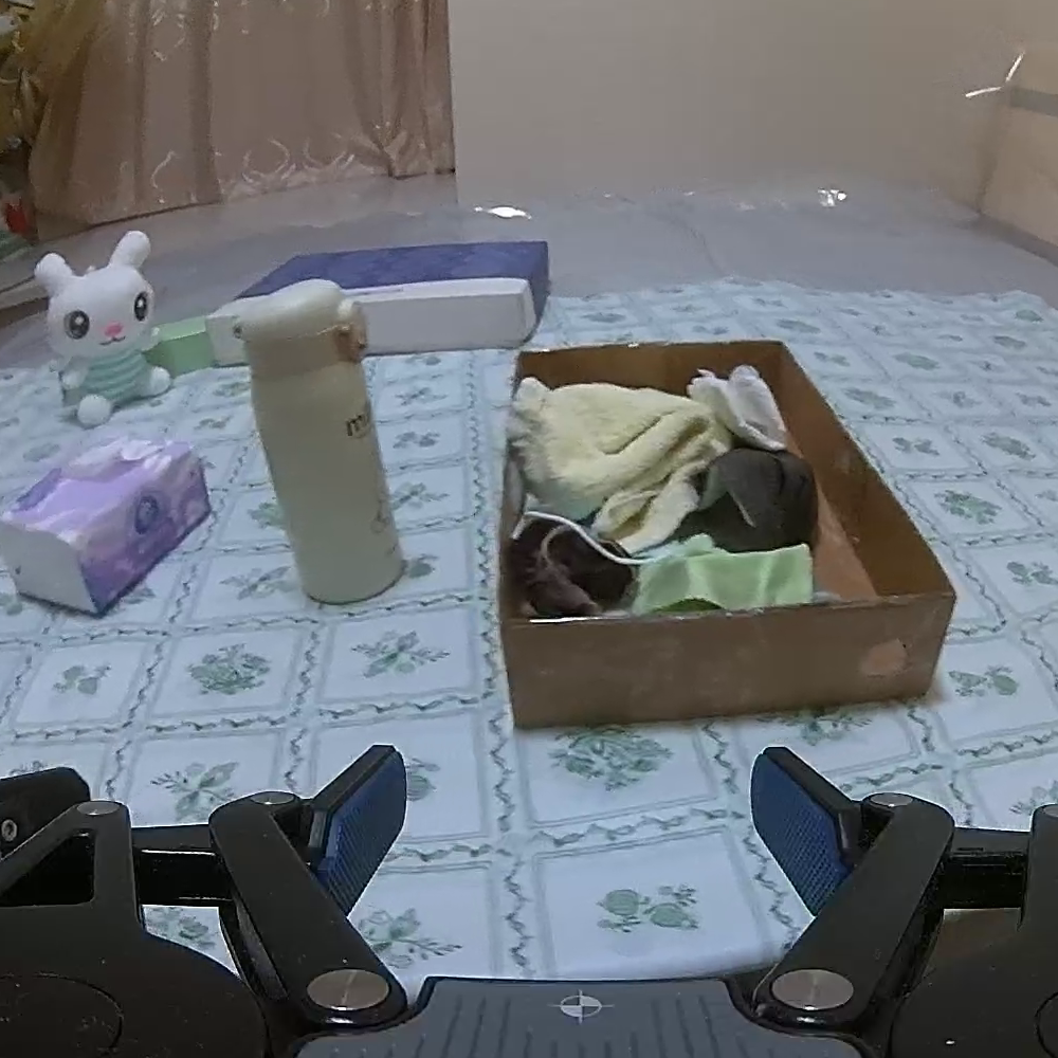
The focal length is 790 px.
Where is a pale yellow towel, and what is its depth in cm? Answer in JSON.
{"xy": [619, 454], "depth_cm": 47.8}
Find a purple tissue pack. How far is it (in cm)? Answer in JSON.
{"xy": [102, 521], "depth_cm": 44.1}
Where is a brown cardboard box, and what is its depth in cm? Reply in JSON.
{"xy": [613, 669], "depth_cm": 35.6}
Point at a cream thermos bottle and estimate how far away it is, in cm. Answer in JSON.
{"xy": [302, 339], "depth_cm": 37.9}
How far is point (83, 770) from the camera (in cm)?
34.7
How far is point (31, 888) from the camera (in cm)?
7.1
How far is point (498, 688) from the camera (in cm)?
39.6
